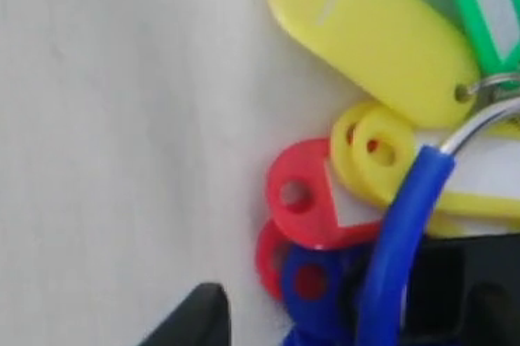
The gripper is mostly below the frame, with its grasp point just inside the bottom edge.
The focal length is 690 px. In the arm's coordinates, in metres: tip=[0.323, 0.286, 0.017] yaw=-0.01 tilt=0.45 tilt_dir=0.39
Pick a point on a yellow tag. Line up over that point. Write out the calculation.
Yellow tag: pixel (344, 7)
Where the gripper would land: (352, 334)
Gap right in the image ~ 0.004 m
Gap up in the image ~ 0.056 m
Image right, in the arm's axes = (cos(yaw), sin(yaw)) = (cos(-0.01), sin(-0.01)) = (1.000, -0.010)
Image up, in the arm's axes = (-sin(yaw), cos(yaw)) = (0.010, 1.000)
Move = gap right * image right + gap up * image up = 0.004 * (1.000, -0.010) + 0.056 * (0.010, 1.000) = (0.005, 0.056) m
New position = tip + move = (0.323, 0.286) + (0.005, 0.056) = (0.328, 0.342) m
Distance to move = sqrt(0.005**2 + 0.056**2) = 0.056 m
Already lined up (within 0.02 m)? 0.056 >= 0.02, so no
